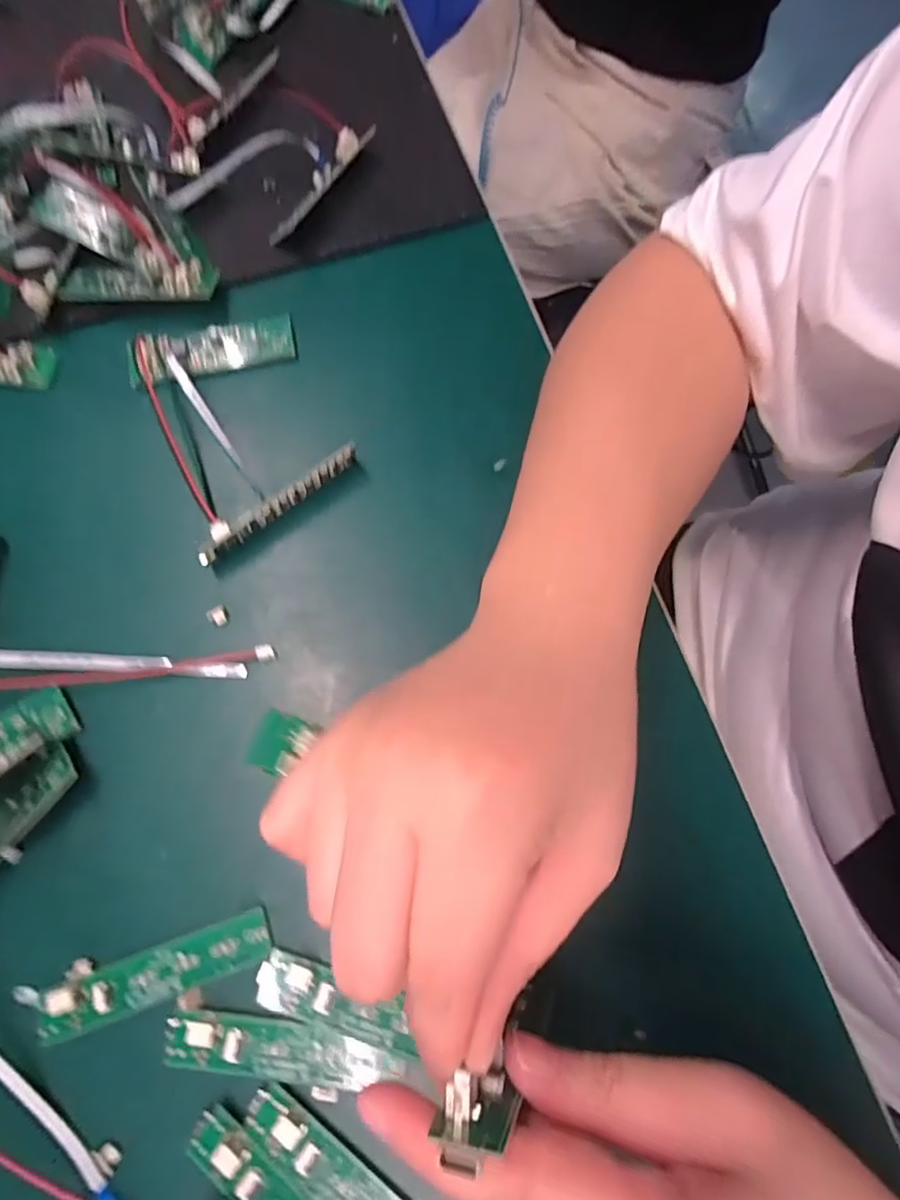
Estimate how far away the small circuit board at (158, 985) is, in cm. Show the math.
Edges: (35, 1017), (270, 927)
Actual span ≈ 9.1 cm
Apparent span = √((270 - 35)² + (1017 - 927)²) = 252 px
Focal length ≈ 590 px
Depth = focal length · actual span / apparent span = 590 · 9.1 / 252 = 21.3 cm
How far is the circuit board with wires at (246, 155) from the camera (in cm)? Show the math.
Edges: (168, 203), (374, 125)
Actual span ≈ 12.0 cm
Apparent span = √((374 - 168)² + (203 - 125)²) = 220 px
Depth = focal length · actual span / apparent span = 590 · 12.0 / 220 = 32.2 cm
